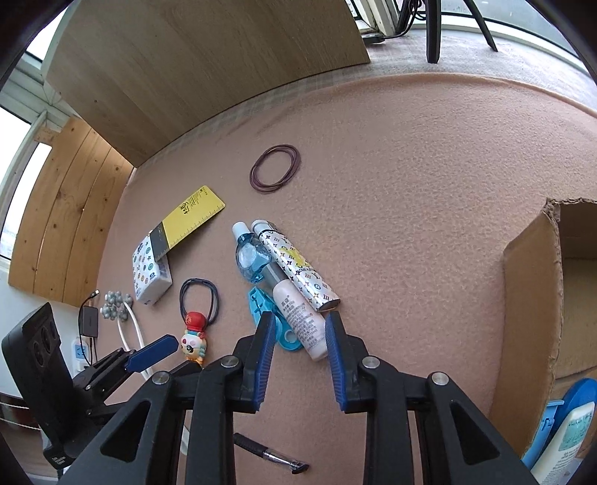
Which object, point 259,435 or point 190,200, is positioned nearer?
point 259,435

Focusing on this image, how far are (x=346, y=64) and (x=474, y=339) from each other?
1.021 feet

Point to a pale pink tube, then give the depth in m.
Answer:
(299, 317), 0.132 m

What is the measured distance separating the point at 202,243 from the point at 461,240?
22.3 centimetres

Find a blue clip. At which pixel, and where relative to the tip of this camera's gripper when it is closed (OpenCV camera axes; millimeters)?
(261,302), offset (-26, -7, 22)

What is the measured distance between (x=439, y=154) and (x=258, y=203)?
0.157 metres

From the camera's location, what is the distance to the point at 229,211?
21.2 cm

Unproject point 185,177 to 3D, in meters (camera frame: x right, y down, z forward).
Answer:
(-0.159, -0.114, 0.279)

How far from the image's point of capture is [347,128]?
7.02 inches

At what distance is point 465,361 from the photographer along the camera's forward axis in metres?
0.098

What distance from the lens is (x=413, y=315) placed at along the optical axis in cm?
12.1

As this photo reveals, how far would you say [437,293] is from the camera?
0.387ft

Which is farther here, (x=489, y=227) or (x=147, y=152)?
(x=147, y=152)

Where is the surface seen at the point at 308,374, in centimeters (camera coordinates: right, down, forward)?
(0.6, 7.6, 13.9)

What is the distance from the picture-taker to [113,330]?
28.4 cm

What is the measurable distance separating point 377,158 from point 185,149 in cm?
31.0

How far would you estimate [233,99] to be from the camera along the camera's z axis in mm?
276

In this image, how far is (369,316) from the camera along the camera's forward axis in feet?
0.437

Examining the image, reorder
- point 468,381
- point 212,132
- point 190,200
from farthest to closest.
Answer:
point 212,132
point 190,200
point 468,381

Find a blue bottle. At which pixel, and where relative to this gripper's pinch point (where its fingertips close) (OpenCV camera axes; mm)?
[252, 261], offset (-35, -35, 35)

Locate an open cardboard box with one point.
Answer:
[530, 299]

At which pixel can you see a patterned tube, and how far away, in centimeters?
(299, 269), 14.1 centimeters
